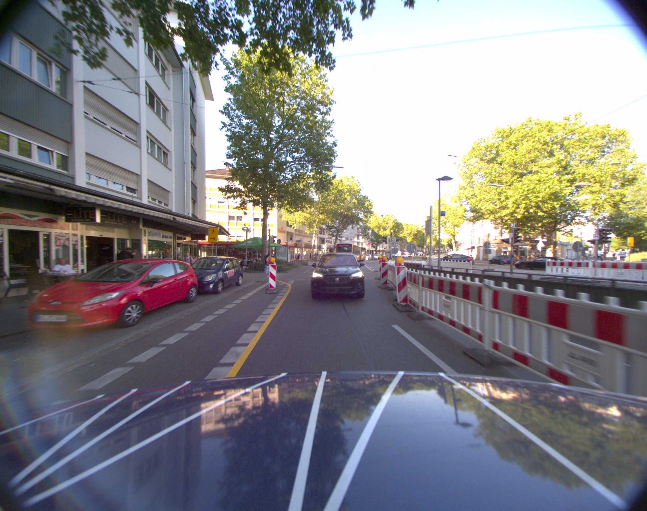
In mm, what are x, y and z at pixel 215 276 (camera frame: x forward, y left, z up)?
(9051, 4338, -727)

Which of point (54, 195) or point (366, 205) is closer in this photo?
point (54, 195)

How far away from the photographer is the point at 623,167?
98.1 feet

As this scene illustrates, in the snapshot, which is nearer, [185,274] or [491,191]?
[185,274]

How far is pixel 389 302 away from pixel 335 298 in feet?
6.58

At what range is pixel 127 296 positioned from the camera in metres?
4.98

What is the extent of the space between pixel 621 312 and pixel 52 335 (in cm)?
970

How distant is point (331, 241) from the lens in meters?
70.2

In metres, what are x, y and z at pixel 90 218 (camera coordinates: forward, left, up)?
(8.56, 8.83, 1.48)

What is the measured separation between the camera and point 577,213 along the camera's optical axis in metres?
36.4

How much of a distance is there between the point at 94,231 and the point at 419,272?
15.3 meters

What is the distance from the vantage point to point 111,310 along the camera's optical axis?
4567mm

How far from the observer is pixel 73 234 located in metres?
9.13

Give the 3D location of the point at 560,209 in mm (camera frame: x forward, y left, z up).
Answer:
(34026, -35313, 7283)

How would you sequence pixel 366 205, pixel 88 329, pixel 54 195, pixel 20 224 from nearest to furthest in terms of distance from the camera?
pixel 88 329
pixel 54 195
pixel 20 224
pixel 366 205

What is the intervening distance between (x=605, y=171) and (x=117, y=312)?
5097 centimetres

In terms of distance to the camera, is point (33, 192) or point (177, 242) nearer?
point (33, 192)

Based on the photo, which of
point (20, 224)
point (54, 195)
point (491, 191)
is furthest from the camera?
point (491, 191)

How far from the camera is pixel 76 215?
854 centimetres

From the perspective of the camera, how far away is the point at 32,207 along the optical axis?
787 cm

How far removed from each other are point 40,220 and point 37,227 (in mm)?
268

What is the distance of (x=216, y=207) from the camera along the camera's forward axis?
3790cm

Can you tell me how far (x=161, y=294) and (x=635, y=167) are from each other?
51.8m
